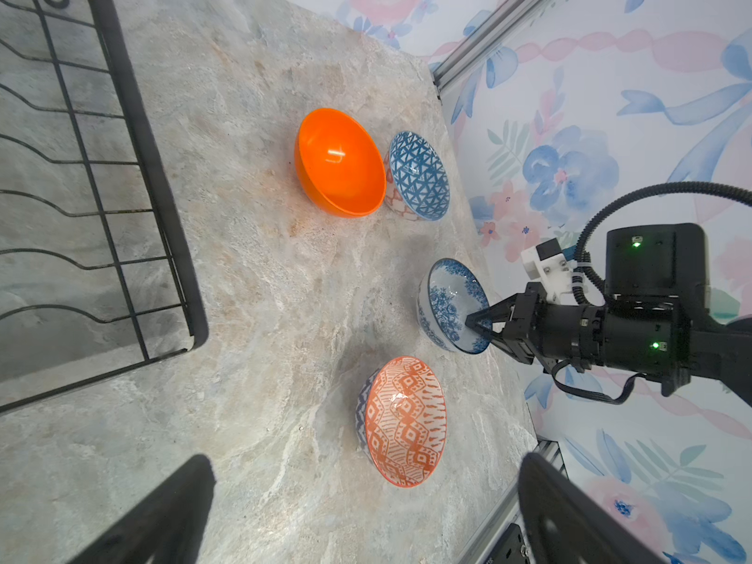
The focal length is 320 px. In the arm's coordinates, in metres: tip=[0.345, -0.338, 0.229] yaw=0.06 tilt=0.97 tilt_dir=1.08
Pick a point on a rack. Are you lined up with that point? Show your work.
Rack: at (52, 353)
Spot straight below the gripper: (200, 428)
Gap right in the picture ≈ -0.098 m
Gap up in the picture ≈ 0.049 m
Picture right, in the arm's axes = (cos(yaw), sin(yaw)) = (cos(0.06), sin(0.06)) = (0.998, 0.060)
Picture up, in the arm's axes = (-sin(yaw), cos(yaw)) = (-0.060, 0.998)
Move = gap right × picture right + gap up × picture up = -0.098 × (0.998, 0.060) + 0.049 × (-0.060, 0.998) = (-0.101, 0.043) m
Goal = tip + move = (0.345, -0.338) + (-0.101, 0.043) = (0.244, -0.295) m
Length of the move = √((-0.101)² + 0.043²) = 0.110 m
Lined up (within 0.02 m)? 0.110 ≥ 0.02, so no
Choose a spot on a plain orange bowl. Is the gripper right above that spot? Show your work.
Plain orange bowl: at (340, 169)
Spot straight below the gripper: (200, 428)
Gap right in the picture ≈ 0.104 m
Gap up in the picture ≈ 0.258 m
Picture right, in the arm's axes = (cos(yaw), sin(yaw)) = (cos(0.06), sin(0.06)) = (0.998, 0.060)
Picture up, in the arm's axes = (-sin(yaw), cos(yaw)) = (-0.060, 0.998)
Move = gap right × picture right + gap up × picture up = 0.104 × (0.998, 0.060) + 0.258 × (-0.060, 0.998) = (0.088, 0.264) m
Goal = tip + move = (0.345, -0.338) + (0.088, 0.264) = (0.433, -0.074) m
Length of the move = √(0.088² + 0.264²) = 0.278 m
Lined up (within 0.02 m)? 0.278 ≥ 0.02, so no
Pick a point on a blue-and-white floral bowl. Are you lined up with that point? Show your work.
Blue-and-white floral bowl: at (450, 290)
Spot straight below the gripper: (200, 428)
Gap right in the picture ≈ 0.287 m
Gap up in the picture ≈ 0.154 m
Picture right, in the arm's axes = (cos(yaw), sin(yaw)) = (cos(0.06), sin(0.06)) = (0.998, 0.060)
Picture up, in the arm's axes = (-sin(yaw), cos(yaw)) = (-0.060, 0.998)
Move = gap right × picture right + gap up × picture up = 0.287 × (0.998, 0.060) + 0.154 × (-0.060, 0.998) = (0.277, 0.171) m
Goal = tip + move = (0.345, -0.338) + (0.277, 0.171) = (0.622, -0.167) m
Length of the move = √(0.277² + 0.171²) = 0.326 m
Lined up (within 0.02 m)? 0.326 ≥ 0.02, so no
